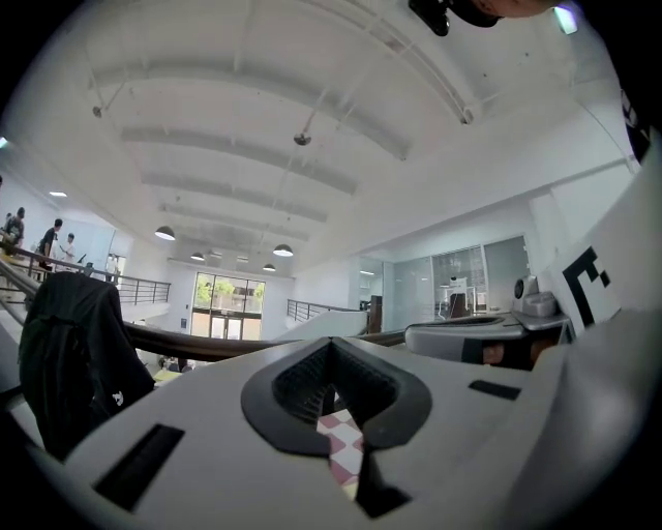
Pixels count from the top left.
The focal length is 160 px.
Give me the depth of the surface at (377,264). (in meters) -> 4.38
Looking at this photo, what's the depth of the surface at (355,182) (meters)? -> 3.21
Which is the far one, the surface at (326,178) or the surface at (330,284)? -> surface at (330,284)
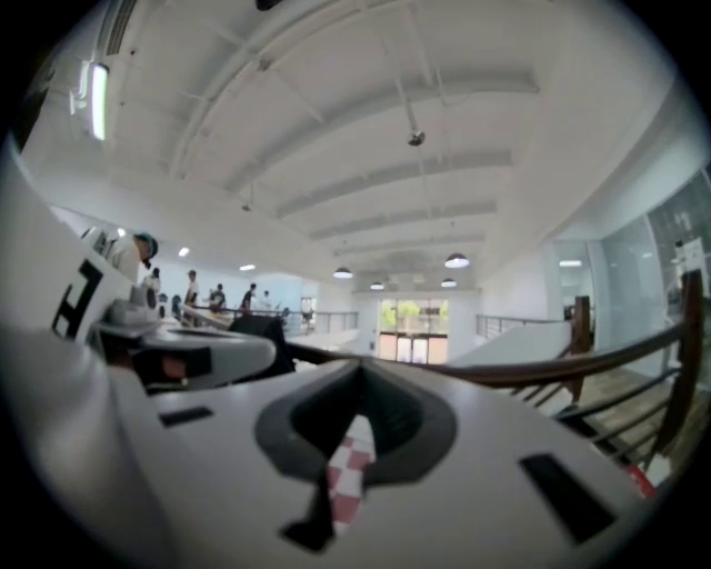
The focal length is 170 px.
Give me the depth of the surface at (376,231). (in meters) -> 4.87
Looking at this photo, what's the depth of the surface at (233,217) (meters)? -> 3.77
Which is the far one, the surface at (417,305) or the surface at (383,176)? -> surface at (417,305)
